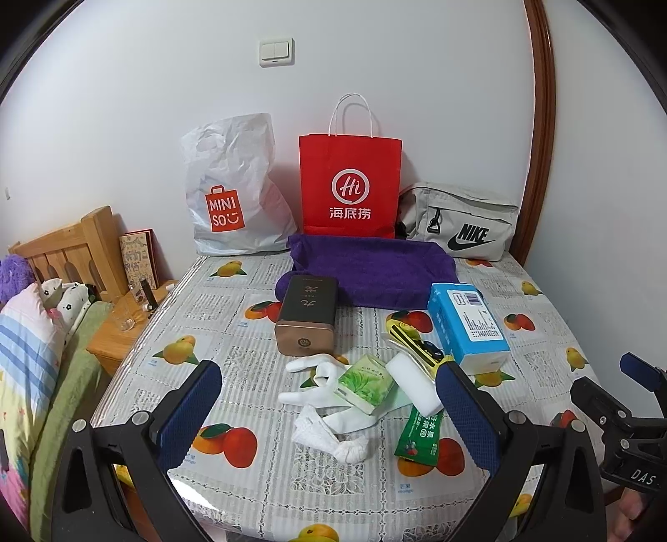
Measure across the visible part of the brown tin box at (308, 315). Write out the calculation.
Physical size ≈ 7.7 cm
Endpoints: (279, 314), (335, 317)
Size in pixels = √((335 - 279)² + (317 - 314)²) = 56 px
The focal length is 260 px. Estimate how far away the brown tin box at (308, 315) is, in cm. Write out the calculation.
Depth = focal length · physical size / size in pixels = 260 · 7.7 / 56 = 35.8 cm
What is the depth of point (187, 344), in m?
0.37
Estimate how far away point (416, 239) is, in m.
0.61
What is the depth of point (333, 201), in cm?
56.8
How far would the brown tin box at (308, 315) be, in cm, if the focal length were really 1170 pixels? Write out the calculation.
Depth = focal length · physical size / size in pixels = 1170 · 7.7 / 56 = 160.9 cm
